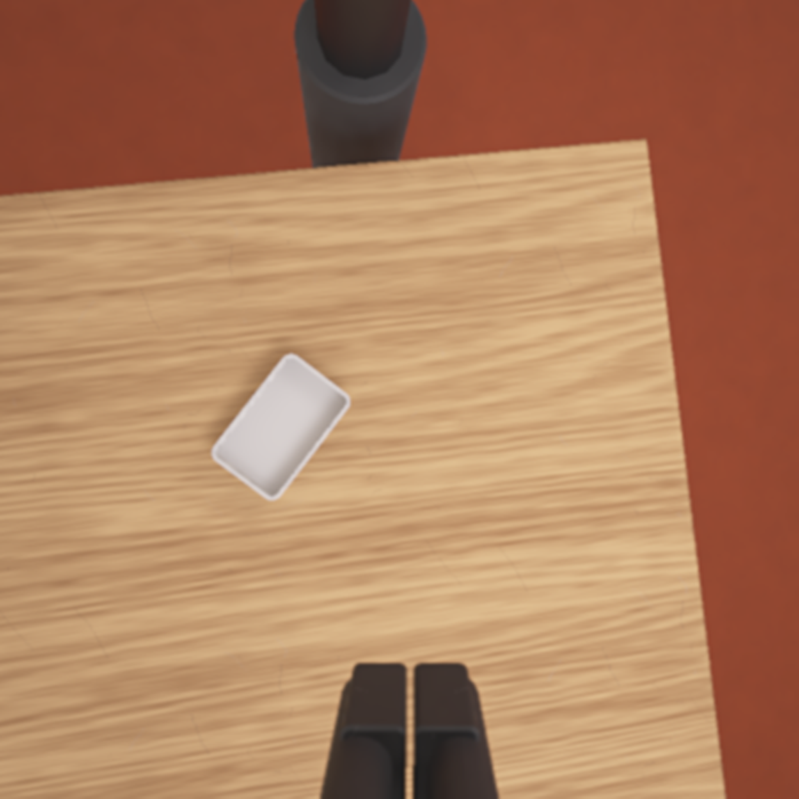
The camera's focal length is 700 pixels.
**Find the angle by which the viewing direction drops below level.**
Approximately 85°

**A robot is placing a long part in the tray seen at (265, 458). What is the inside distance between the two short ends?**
Approximately 83 mm

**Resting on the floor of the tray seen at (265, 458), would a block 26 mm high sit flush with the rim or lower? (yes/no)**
No

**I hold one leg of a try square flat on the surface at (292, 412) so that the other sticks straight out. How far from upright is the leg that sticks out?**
Approximately 0°

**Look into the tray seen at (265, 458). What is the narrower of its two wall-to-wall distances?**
Approximately 51 mm

